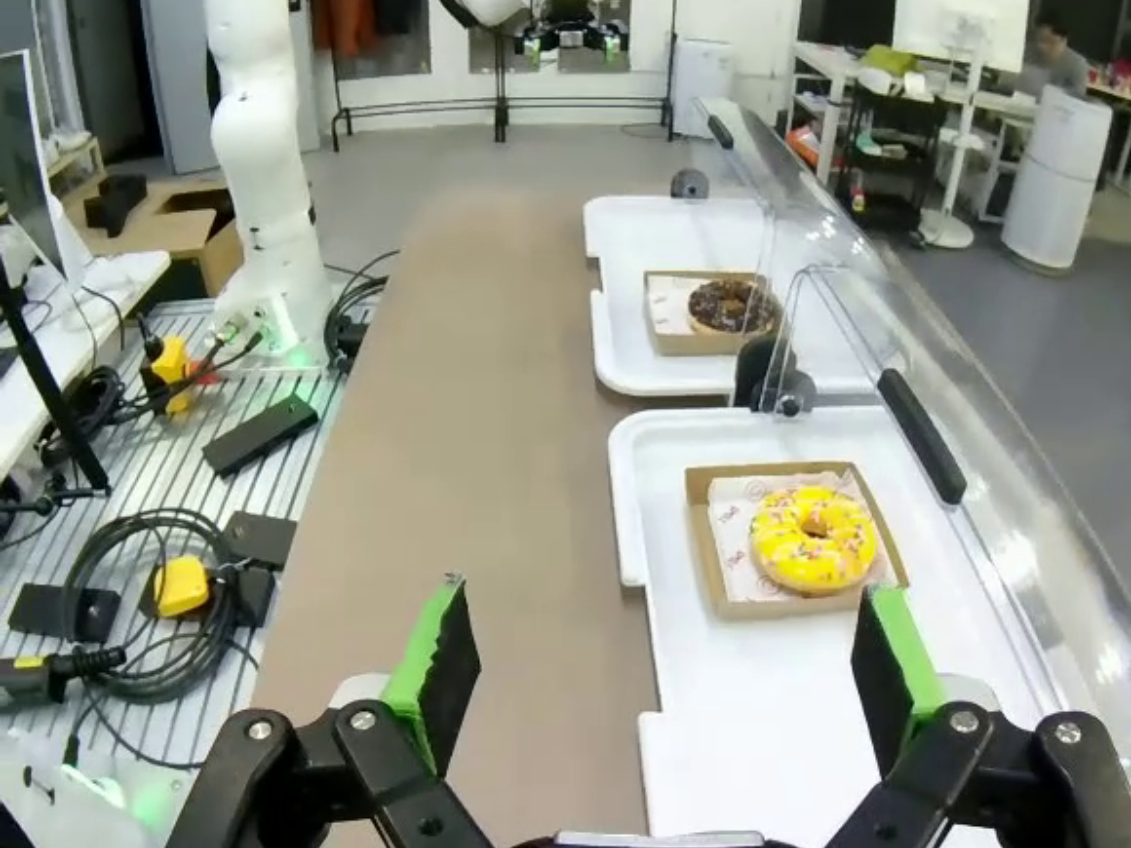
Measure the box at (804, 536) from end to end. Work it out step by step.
Real size ~ 14.9 cm
Endpoints: (694, 546), (889, 530)
Size in pixels = sqrt((889 - 694)**2 + (546 - 530)**2) = 196 px
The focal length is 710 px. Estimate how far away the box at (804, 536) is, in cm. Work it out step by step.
Depth = focal length * real size / size in pixels = 710 * 14.9 / 196 = 54.0 cm
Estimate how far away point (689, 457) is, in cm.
58.9
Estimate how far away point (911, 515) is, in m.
0.55
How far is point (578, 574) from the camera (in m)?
0.51
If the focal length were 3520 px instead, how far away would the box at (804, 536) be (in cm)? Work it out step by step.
Depth = focal length * real size / size in pixels = 3520 * 14.9 / 196 = 267.6 cm
